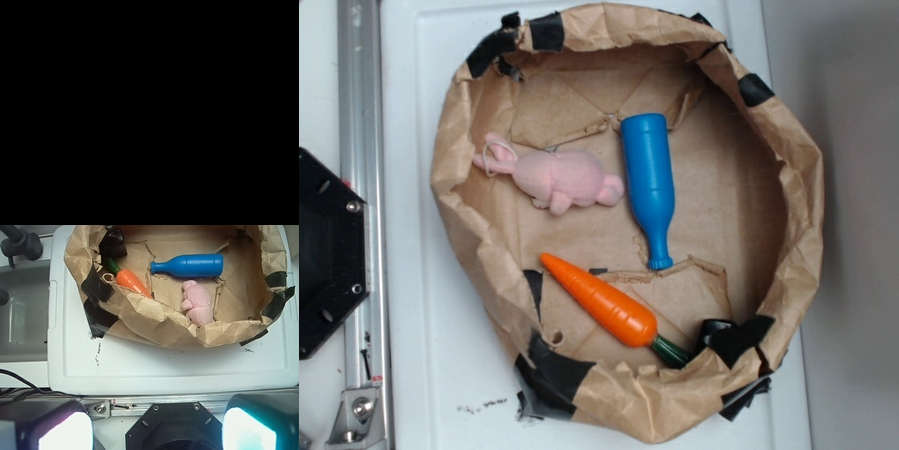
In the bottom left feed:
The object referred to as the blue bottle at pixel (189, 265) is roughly 11 centimetres long.
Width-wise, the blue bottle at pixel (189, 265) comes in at 3 centimetres.
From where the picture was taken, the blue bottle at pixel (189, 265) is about 28 centimetres away.
